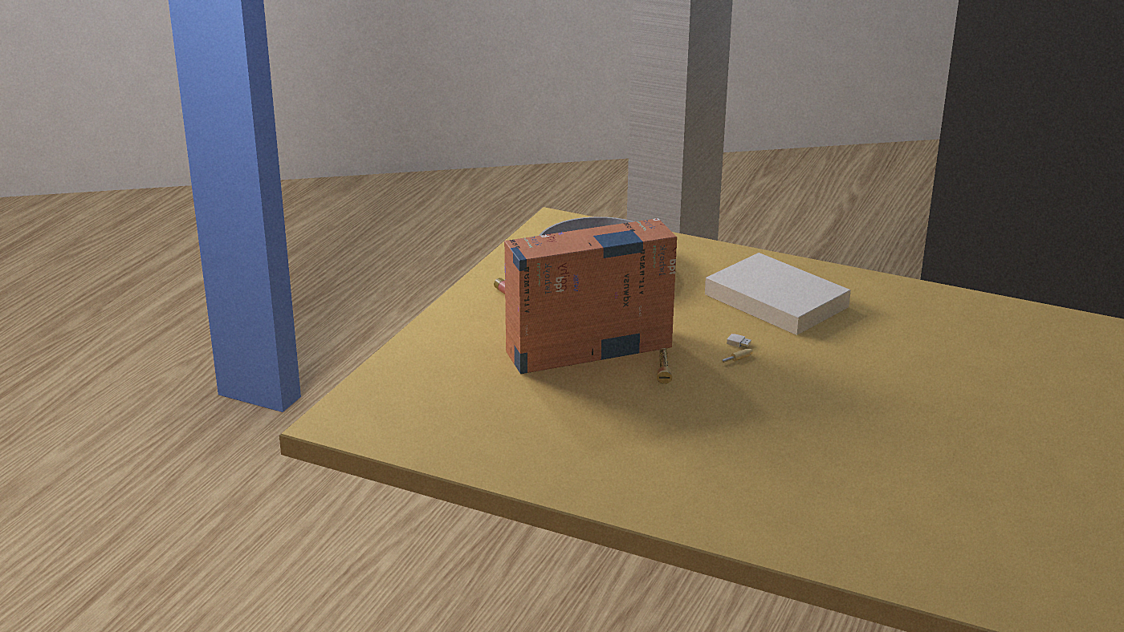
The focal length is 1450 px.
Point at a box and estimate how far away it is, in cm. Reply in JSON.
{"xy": [777, 293], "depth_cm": 189.9}
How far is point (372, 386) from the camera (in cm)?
173.9
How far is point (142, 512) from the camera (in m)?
3.013
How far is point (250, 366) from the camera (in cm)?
333.3
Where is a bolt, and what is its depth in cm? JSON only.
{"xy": [664, 369], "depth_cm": 174.0}
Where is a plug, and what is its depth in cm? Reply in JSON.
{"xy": [739, 355], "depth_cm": 179.2}
